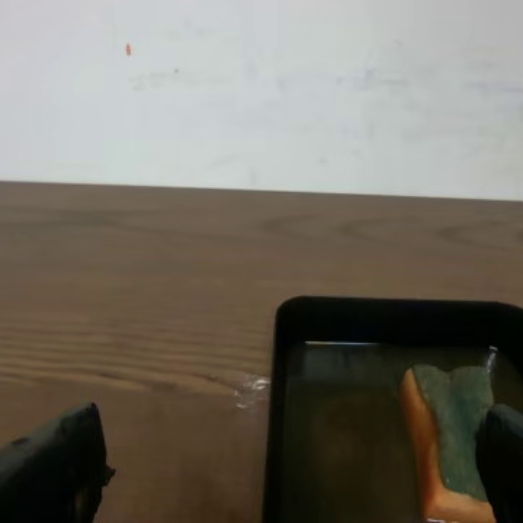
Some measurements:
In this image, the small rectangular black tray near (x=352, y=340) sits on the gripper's right.
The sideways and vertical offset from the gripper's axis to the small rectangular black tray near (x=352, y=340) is 4.5 centimeters right and 13.8 centimeters down.
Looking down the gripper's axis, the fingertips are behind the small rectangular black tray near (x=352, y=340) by 22.4 centimeters.
